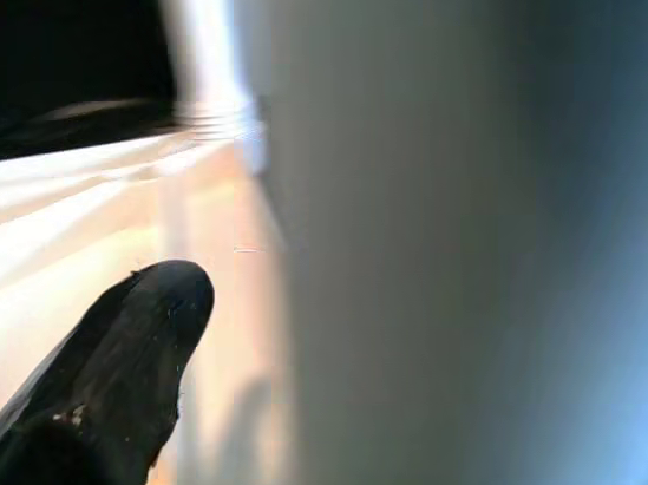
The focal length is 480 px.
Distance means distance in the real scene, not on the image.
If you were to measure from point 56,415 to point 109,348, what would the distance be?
0.011 meters

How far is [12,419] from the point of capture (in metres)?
0.058

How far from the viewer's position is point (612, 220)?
0.165m

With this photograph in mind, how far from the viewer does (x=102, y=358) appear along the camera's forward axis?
6.4 centimetres

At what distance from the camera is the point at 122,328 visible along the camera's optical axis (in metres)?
0.069

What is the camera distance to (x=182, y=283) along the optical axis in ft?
0.274

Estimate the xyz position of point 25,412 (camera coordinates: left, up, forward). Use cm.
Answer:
(3.7, -2.1, 5.8)

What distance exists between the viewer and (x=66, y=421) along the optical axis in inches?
2.23

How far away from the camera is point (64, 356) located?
64 millimetres

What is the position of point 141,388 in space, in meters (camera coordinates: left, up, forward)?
(0.026, -0.021, 0.067)

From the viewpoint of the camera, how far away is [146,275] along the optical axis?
0.085 meters

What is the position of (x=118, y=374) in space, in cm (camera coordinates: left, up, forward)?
(2.8, -1.8, 6.4)

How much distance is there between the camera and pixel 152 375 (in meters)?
0.070
